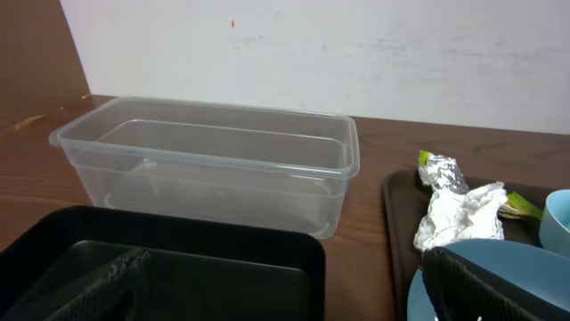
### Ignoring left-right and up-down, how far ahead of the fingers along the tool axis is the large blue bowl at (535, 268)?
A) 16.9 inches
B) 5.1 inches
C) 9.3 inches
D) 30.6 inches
B)

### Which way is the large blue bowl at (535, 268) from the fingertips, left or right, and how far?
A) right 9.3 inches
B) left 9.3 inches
A)

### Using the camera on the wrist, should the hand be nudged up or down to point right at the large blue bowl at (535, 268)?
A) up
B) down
B)

